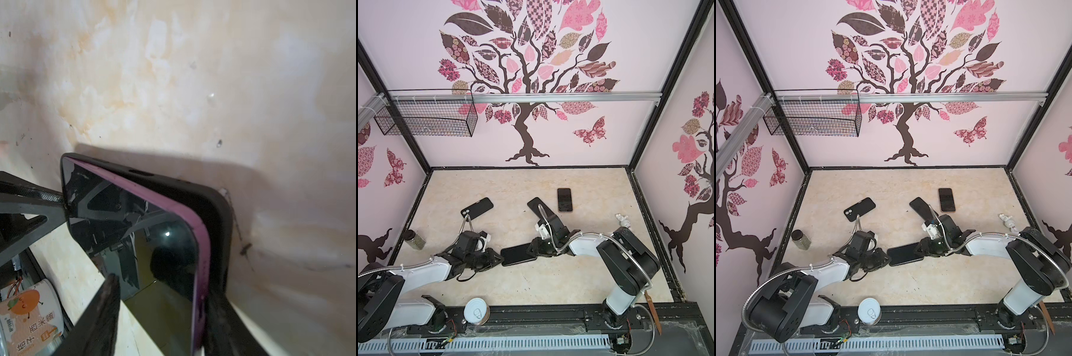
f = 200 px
In this picture, how far from the camera is the case at [218, 216]? 8.5 centimetres
Work out how much the end effector should move sideways and vertically to point at the case at [218, 216]. Right by 2.7 centimetres, up by 3.3 centimetres
